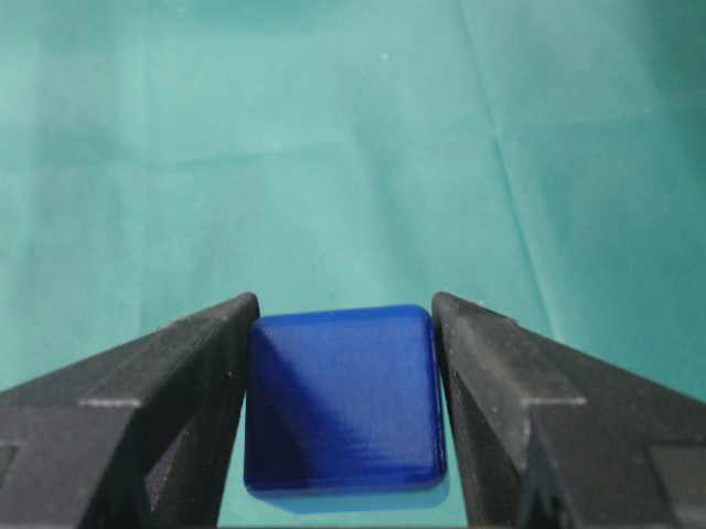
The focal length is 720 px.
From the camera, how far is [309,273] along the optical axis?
0.435 m

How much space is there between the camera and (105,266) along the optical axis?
431 millimetres

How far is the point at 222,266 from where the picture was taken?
0.434 m

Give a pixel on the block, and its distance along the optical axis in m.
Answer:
(343, 398), 0.135 m

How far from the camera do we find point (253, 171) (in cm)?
45.7

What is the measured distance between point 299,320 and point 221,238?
30.8cm

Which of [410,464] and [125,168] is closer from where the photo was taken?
[410,464]

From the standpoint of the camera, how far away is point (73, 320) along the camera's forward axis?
417 millimetres

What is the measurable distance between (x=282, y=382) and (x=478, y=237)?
32.3 cm

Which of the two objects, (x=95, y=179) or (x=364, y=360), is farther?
(x=95, y=179)

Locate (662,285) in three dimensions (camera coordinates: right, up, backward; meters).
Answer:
(0.189, -0.006, -0.434)

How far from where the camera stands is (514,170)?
1.506 feet

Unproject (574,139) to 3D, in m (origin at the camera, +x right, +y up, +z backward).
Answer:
(0.146, 0.088, -0.466)

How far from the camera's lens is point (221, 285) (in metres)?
0.430

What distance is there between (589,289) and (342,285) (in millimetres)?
149

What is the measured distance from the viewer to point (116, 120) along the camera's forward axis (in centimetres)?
46.8

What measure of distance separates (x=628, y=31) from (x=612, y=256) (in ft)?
0.548

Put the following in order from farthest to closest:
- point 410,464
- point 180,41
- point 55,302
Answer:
point 180,41 → point 55,302 → point 410,464
